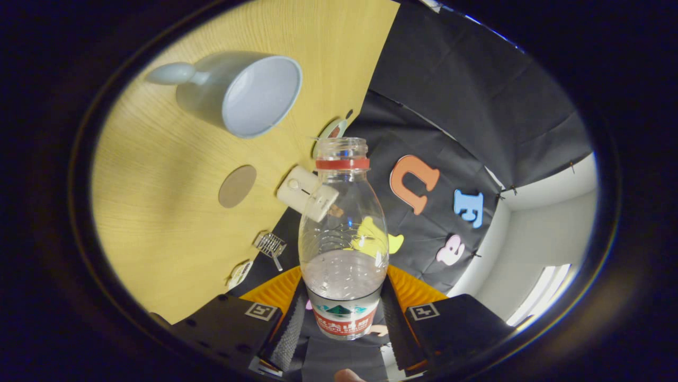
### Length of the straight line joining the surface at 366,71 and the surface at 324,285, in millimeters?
638 mm.

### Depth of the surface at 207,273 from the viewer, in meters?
0.320 m.

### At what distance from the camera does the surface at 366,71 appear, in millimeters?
424 mm.

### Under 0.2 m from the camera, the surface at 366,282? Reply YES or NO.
YES.

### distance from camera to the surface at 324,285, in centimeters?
9.5 cm.

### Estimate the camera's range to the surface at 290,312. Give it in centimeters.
7.3 cm.

